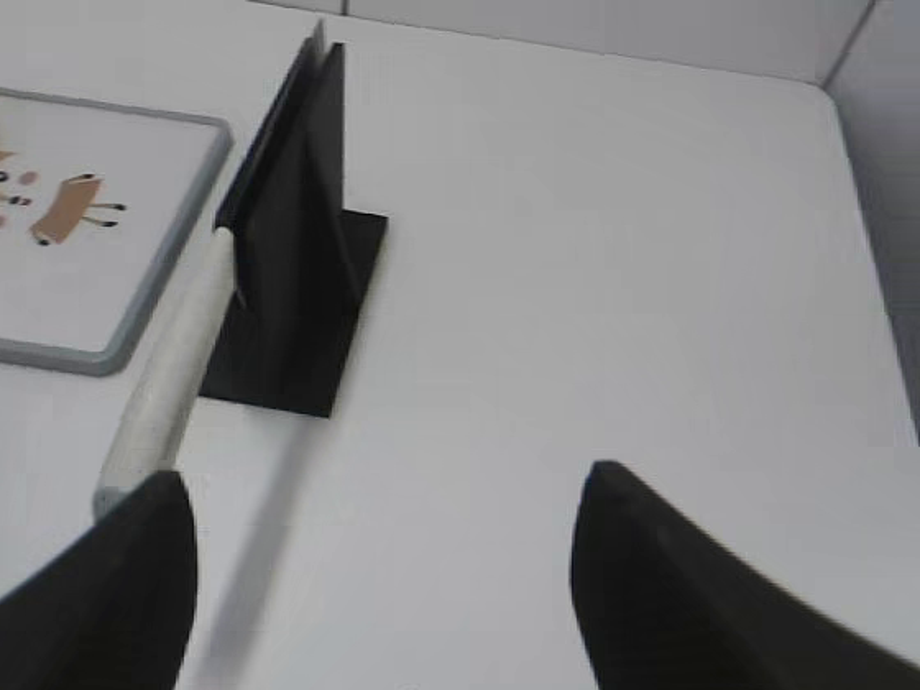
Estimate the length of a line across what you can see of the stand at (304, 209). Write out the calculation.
Real size ≈ 17.8 cm
Opposite edges: (247, 405), (344, 77)
Apparent size = sqrt((344 - 247)^2 + (405 - 77)^2) = 342 px
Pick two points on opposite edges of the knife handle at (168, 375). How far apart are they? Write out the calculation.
Real size ≈ 1.9 cm
Opposite edges: (147, 367), (198, 388)
Apparent size = sqrt((198 - 147)^2 + (388 - 367)^2) = 55 px
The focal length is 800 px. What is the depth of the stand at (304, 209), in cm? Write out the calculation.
Distance = focal length * real size / apparent size = 800 * 17.8 / 342 = 41.6 cm
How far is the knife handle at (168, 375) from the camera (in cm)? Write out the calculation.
Distance = focal length * real size / apparent size = 800 * 1.9 / 55 = 27.6 cm
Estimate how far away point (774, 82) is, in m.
0.615
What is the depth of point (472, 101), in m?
0.587
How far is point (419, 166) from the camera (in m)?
0.540
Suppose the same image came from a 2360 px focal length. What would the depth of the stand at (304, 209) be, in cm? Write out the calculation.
Distance = focal length * real size / apparent size = 2360 * 17.8 / 342 = 122.8 cm
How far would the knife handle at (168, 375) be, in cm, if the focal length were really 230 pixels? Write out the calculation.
Distance = focal length * real size / apparent size = 230 * 1.9 / 55 = 7.9 cm
